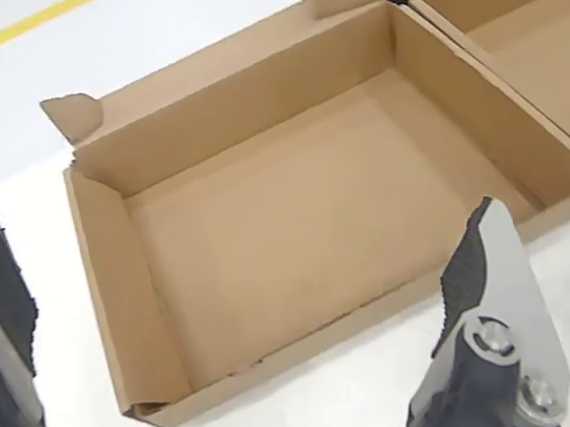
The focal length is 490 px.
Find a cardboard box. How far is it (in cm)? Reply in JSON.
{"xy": [289, 183], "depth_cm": 41.9}
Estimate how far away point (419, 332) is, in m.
0.323
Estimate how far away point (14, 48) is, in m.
1.933
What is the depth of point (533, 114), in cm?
31.7
